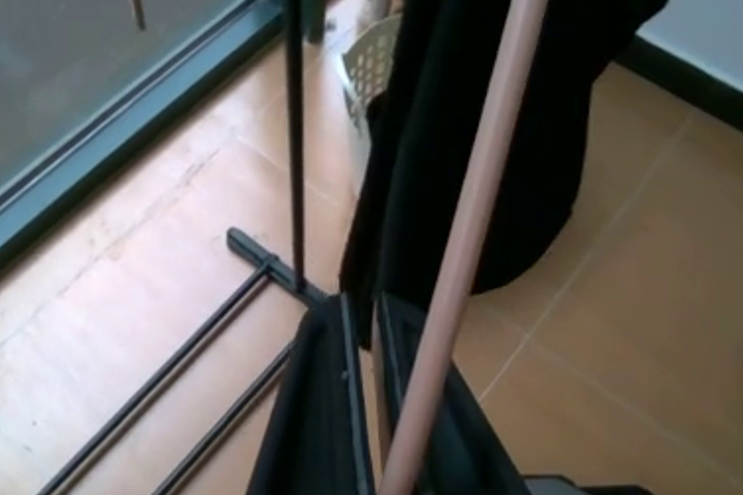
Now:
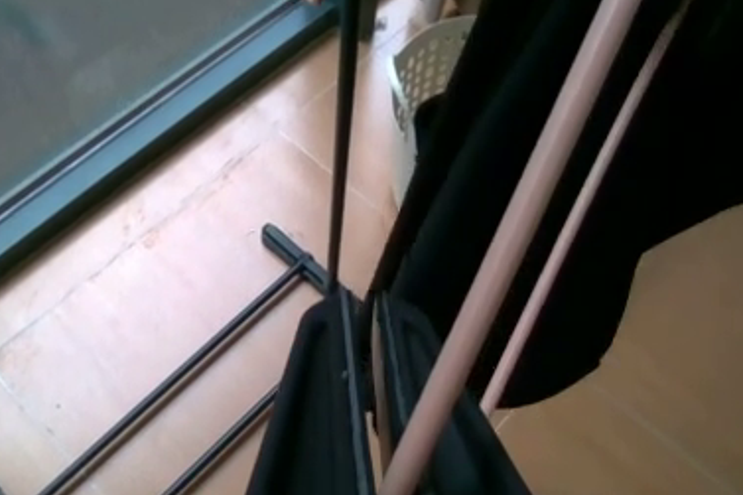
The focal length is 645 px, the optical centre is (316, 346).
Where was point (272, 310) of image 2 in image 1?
[242, 313]
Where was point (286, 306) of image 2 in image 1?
[256, 308]
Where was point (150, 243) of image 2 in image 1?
[116, 255]
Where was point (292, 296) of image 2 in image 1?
[261, 298]
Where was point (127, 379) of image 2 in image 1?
[101, 391]
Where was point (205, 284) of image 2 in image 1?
[173, 292]
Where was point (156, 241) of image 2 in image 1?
[121, 253]
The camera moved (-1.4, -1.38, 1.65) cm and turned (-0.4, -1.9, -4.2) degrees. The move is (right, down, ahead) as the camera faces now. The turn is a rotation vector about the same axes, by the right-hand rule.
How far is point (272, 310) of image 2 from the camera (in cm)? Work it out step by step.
Same point in image 1: (242, 313)
Lens distortion: small
With the camera's turn undone = (242, 313) rotated by (0.4, 1.9, 4.2) degrees = (266, 304)
Parallax in x = 266 - 272 = -6 px, too small to triangulate
Depth: about 121.3 cm
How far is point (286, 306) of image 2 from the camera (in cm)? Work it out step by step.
Same point in image 1: (256, 308)
Lens distortion: small
With the camera's turn undone = (256, 308) rotated by (0.4, 1.9, 4.2) degrees = (281, 300)
Parallax in y = 300 - 306 = -6 px, too small to triangulate
Depth: about 121.3 cm
